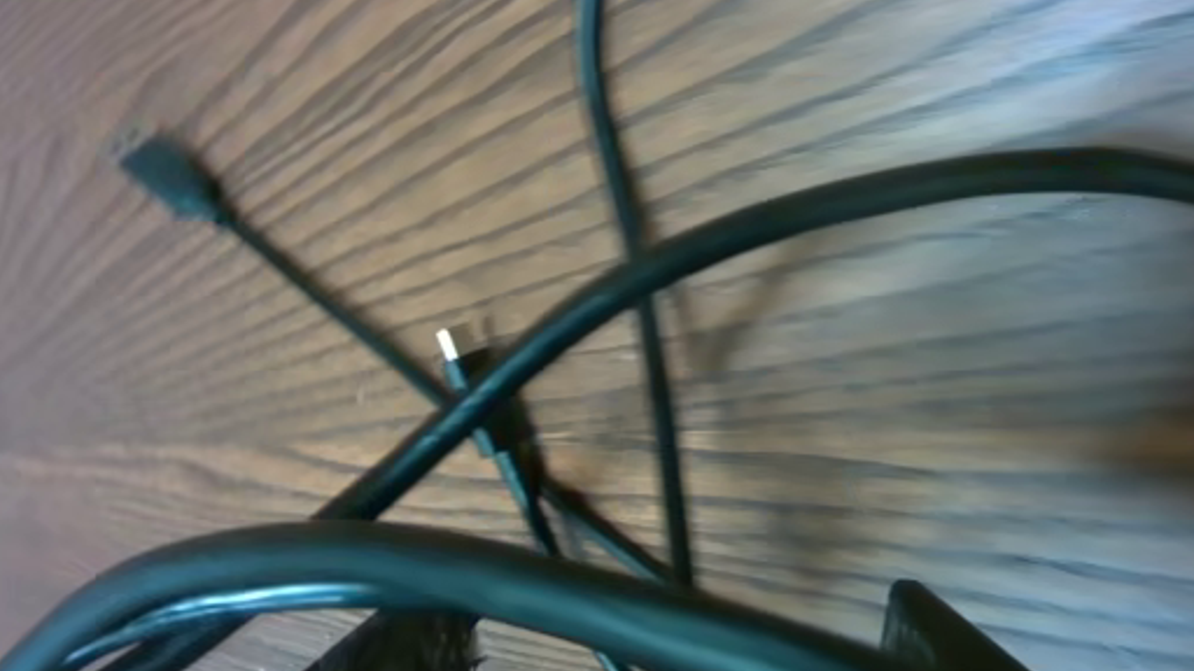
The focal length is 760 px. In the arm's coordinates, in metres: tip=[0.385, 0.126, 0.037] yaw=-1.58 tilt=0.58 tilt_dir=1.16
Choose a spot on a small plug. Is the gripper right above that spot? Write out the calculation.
Small plug: at (162, 166)
Going straight down, the gripper lands at: (824, 487)
Gap right in the image ~ -0.221 m
Gap up in the image ~ 0.057 m
Image right, in the arm's axes = (cos(yaw), sin(yaw)) = (cos(-1.58), sin(-1.58)) = (-0.009, -1.000)
Image up, in the arm's axes = (-sin(yaw), cos(yaw)) = (1.000, -0.009)
Move = gap right * image right + gap up * image up = -0.221 * (-0.009, -1.000) + 0.057 * (1.000, -0.009) = (0.059, 0.220) m
New position = tip + move = (0.385, 0.126) + (0.059, 0.220) = (0.444, 0.346) m
Length of the move = sqrt(0.059**2 + 0.220**2) = 0.228 m
Lined up (within 0.02 m)? 0.228 >= 0.02, so no
